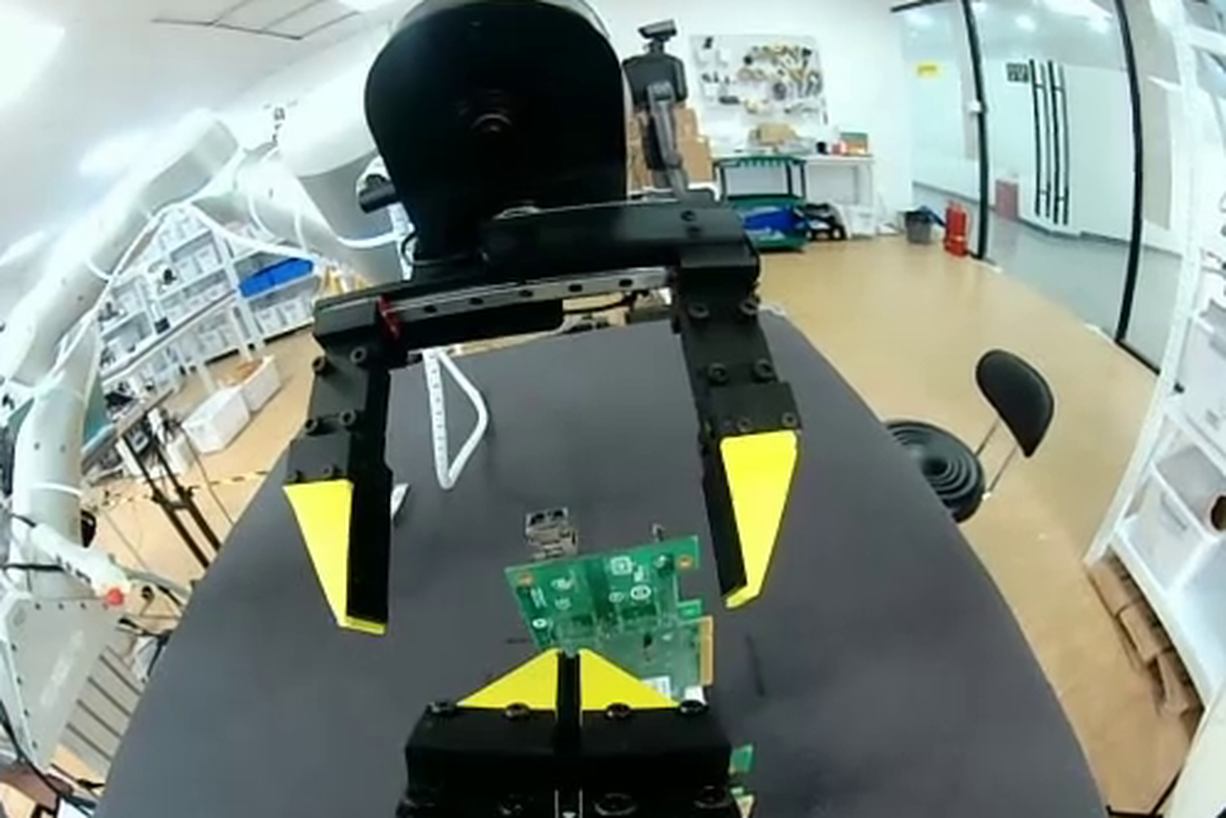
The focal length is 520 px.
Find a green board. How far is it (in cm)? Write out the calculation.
Position in the image: (617, 607)
Edge pixels: (535, 642), (705, 614)
Size in pixels = √((705 − 535)² + (642 − 614)²) = 172 px
Real size ≈ 6.5 cm
Distance from the camera = focal length × real size / size in pixels = 520 × 6.5 / 172 = 19.7 cm
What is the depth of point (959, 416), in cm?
160.9
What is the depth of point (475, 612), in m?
0.344
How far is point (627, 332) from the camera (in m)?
0.671
